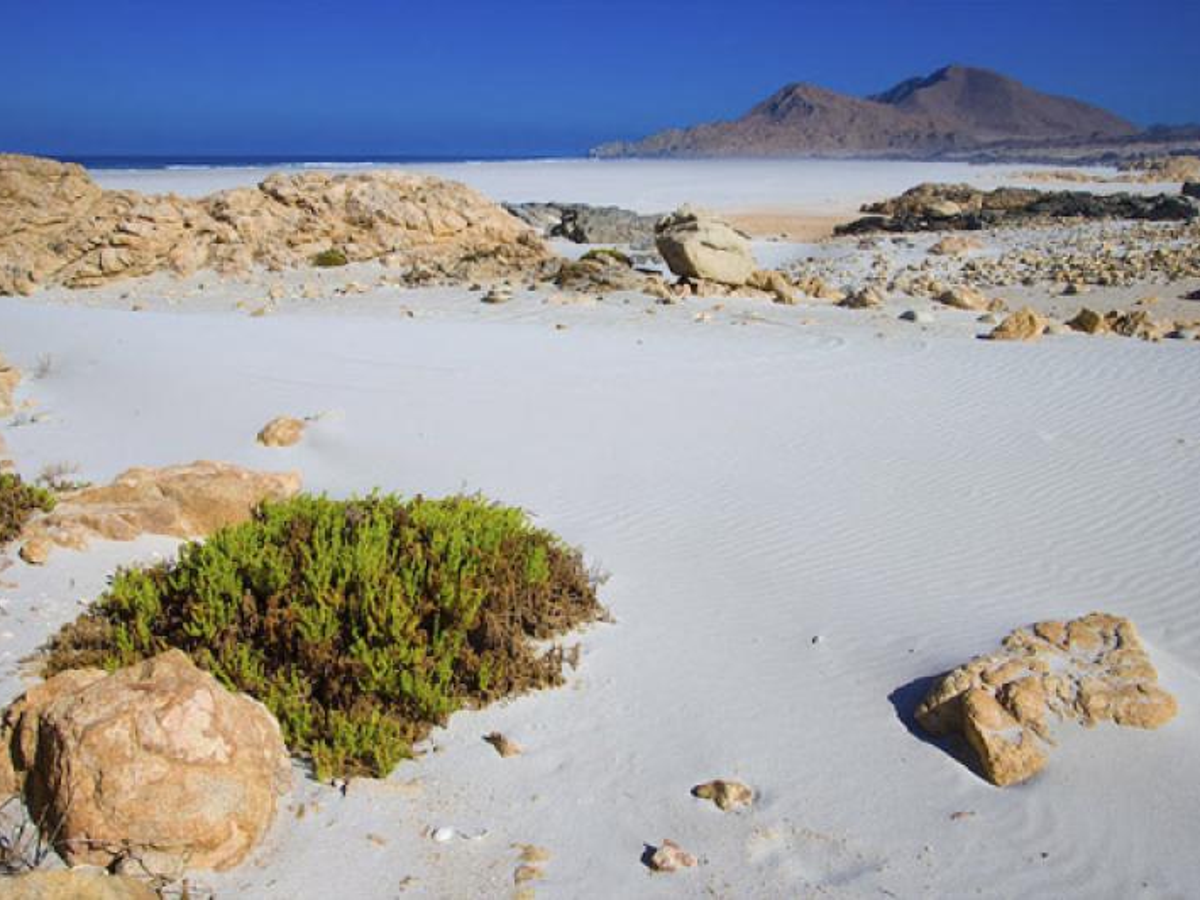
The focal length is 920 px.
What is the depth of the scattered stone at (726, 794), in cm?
363.5
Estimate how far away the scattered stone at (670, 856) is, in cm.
327.9
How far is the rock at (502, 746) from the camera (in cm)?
392.2
